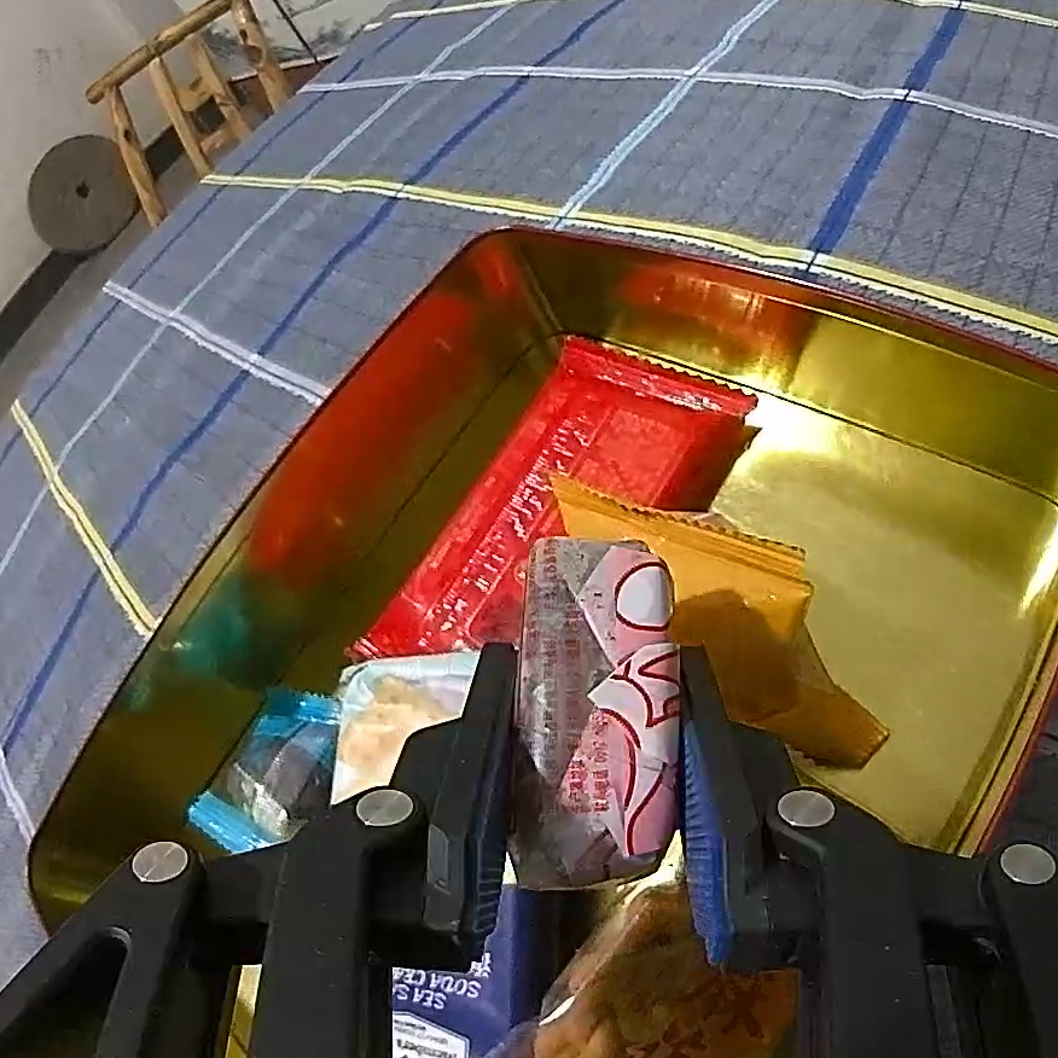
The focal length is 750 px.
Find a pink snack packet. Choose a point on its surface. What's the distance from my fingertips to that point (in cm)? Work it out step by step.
Where the fingertips would meet: pixel (595, 677), depth ~ 12.9 cm
Pink snack packet: pixel (596, 796), depth ~ 9.0 cm
Ahead = object depth - fingertip depth = 9.0 - 12.9 = -3.9 cm
Right of the fingertips ~ 0.0 cm
Down from the fingertips ~ 0.5 cm
Total distance = sqrt(ahead**2 + right**2 + down**2) = sqrt((-3.9)**2 + 0.0**2 + 0.5**2) = 3.9 cm
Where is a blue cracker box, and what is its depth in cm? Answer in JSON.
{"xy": [448, 1019], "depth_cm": 11.9}
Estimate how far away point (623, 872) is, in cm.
8.9
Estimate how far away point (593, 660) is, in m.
0.100
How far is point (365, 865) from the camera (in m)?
0.067
